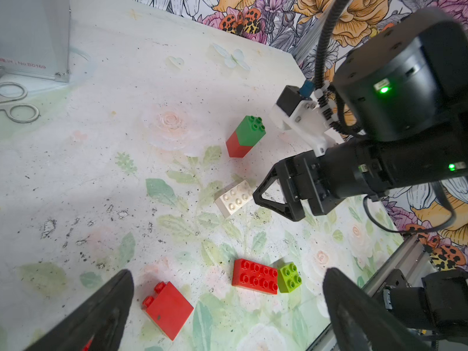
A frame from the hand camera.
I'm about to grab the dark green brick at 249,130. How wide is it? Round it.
Close to 5 cm.
